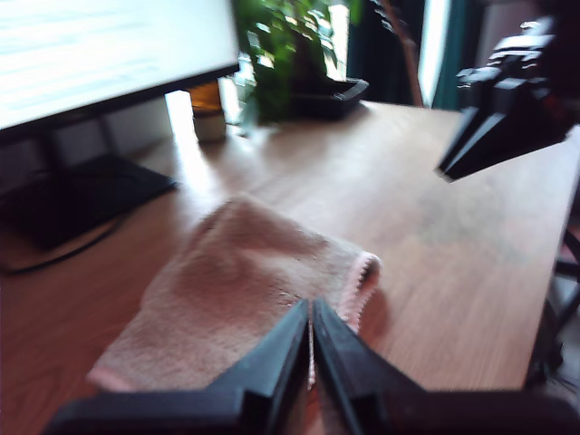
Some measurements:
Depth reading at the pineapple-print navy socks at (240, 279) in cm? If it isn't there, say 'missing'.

missing

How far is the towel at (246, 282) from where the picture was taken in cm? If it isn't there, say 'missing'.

Close to 34.8 cm.

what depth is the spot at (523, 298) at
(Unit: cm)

Roughly 33.8 cm.

